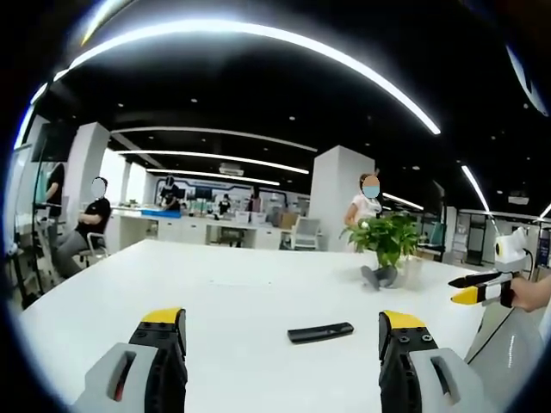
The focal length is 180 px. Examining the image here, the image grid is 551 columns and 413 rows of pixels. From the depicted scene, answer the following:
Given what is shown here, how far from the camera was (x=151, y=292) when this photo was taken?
373 mm

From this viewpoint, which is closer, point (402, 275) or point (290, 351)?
point (290, 351)

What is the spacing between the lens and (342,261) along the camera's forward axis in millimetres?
1084

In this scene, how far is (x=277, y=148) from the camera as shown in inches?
148.58

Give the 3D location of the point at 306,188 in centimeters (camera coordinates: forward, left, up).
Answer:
(512.1, -59.3, 94.7)

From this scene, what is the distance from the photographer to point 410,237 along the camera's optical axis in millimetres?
650

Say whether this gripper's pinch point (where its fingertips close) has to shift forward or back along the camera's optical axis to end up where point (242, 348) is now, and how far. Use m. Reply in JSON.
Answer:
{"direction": "forward", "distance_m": 0.144}

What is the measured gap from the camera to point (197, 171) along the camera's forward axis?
4.458 metres

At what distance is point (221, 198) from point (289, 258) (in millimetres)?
4079

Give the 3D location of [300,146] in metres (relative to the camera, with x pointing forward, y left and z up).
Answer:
(3.409, -0.294, 1.502)

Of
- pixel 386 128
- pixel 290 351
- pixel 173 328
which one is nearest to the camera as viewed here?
pixel 173 328

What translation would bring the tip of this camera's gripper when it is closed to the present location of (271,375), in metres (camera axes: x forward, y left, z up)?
(0.084, 0.019, -0.188)

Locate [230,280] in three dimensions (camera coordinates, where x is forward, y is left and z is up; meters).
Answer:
(0.582, 0.188, -0.201)

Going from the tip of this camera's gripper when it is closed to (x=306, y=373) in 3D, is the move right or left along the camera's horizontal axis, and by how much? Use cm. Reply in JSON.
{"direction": "right", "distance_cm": 3.6}

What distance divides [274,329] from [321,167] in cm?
355.6

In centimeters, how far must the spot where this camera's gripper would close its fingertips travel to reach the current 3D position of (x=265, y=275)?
59.1

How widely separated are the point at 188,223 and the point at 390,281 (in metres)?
2.486

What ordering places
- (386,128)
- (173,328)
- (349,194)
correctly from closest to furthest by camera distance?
(173,328)
(386,128)
(349,194)

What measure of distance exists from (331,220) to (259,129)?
2.017m

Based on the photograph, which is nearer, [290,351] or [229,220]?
[290,351]

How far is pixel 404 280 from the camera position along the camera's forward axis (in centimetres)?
62.2

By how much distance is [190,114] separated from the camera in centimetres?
228.6

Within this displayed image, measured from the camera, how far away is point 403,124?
6.202 feet

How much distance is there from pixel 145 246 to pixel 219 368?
859mm

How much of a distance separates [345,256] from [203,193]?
14.160ft

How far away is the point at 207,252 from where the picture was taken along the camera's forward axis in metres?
0.898

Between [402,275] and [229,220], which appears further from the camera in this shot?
[229,220]
